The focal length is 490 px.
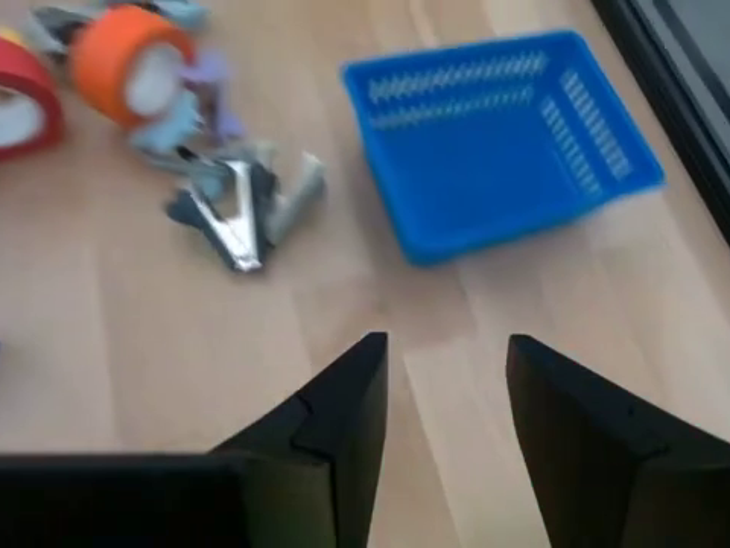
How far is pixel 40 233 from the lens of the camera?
0.891 feet

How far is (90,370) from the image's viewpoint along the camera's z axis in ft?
0.816

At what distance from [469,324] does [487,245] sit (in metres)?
0.052

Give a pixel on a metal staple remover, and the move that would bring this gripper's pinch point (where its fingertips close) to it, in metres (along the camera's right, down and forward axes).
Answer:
[234, 206], offset (-0.092, -0.056, 0.178)

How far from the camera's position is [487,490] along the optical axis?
244 millimetres

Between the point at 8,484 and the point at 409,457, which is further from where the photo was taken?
the point at 409,457

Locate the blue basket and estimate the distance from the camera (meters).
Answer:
(493, 137), 0.320 meters

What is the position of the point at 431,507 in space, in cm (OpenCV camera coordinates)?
(3.3, 11.4, 23.9)

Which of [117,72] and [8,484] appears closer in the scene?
[8,484]

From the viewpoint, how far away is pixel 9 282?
0.856 ft

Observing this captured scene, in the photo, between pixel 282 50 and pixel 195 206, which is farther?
pixel 282 50

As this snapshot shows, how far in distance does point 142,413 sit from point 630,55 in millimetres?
406

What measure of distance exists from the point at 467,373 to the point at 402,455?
2.18 inches

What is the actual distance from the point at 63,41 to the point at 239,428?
0.249 meters

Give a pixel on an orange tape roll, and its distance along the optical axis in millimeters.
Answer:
(134, 69), 257 millimeters

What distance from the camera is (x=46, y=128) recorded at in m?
0.278

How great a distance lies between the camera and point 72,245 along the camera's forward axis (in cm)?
27.1

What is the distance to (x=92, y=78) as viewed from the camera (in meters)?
0.254

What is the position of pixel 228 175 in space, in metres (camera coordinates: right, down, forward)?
(-0.076, -0.055, 0.286)

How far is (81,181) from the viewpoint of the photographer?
0.284 meters
